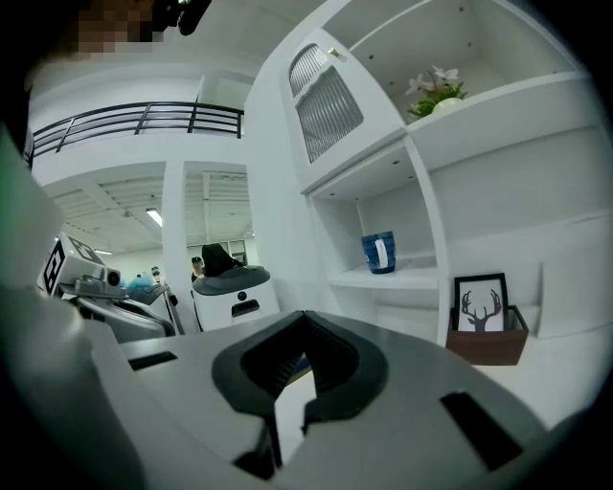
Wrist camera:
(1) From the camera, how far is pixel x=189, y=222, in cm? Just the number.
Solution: 322
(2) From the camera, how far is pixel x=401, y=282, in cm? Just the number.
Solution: 23
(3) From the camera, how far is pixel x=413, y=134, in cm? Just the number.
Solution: 18
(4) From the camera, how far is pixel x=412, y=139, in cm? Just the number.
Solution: 18
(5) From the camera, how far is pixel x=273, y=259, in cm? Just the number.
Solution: 128
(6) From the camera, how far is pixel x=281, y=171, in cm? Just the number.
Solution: 101
